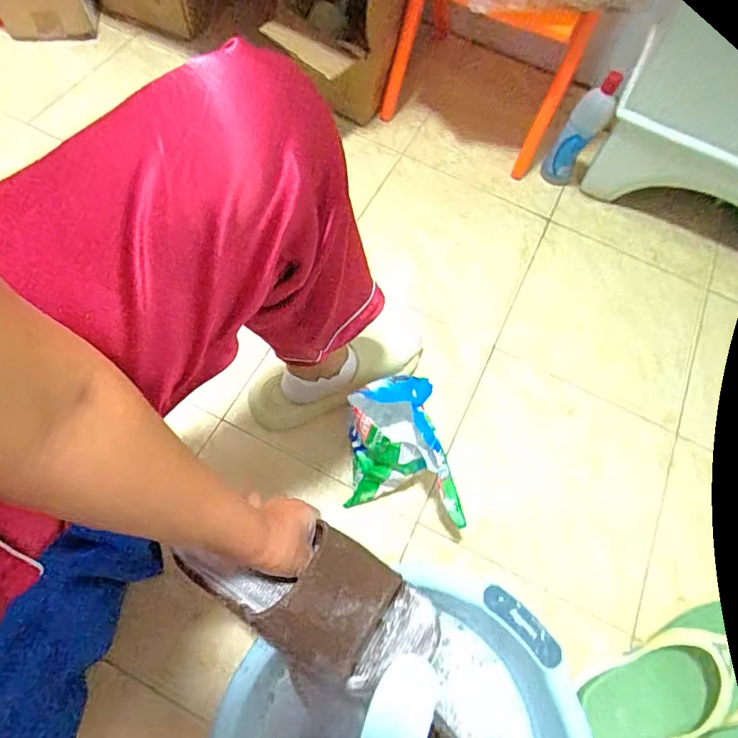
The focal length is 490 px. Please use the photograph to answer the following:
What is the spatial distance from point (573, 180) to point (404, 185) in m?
0.321

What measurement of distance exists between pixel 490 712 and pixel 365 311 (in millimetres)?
472

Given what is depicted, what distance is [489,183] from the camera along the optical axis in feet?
3.187

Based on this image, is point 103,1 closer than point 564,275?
No

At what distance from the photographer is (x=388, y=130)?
102.6 centimetres

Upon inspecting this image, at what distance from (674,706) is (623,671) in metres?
0.057

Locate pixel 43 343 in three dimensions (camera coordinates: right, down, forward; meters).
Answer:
(-0.155, -0.012, 0.236)

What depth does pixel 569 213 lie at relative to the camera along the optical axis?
3.072ft

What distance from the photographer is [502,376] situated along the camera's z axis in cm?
79.9

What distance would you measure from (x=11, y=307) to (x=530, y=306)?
0.777m

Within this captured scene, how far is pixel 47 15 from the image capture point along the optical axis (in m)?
1.023

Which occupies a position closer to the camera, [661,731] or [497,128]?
[661,731]

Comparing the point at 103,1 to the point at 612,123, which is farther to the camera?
the point at 103,1

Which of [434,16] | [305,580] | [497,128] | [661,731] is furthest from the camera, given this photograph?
[497,128]

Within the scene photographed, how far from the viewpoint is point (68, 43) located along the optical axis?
3.444ft

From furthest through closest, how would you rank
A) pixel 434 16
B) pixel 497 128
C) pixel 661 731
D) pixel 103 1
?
pixel 497 128 → pixel 103 1 → pixel 434 16 → pixel 661 731

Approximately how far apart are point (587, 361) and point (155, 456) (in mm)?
712

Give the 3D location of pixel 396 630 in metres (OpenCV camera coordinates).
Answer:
(0.026, 0.247, 0.466)

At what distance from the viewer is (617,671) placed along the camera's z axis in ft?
1.929

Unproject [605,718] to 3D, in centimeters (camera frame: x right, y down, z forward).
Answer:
(27.4, 40.5, 57.4)

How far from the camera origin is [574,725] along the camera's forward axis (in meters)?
0.505

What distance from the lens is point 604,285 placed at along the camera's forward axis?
2.876 feet

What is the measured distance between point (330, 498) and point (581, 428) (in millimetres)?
405
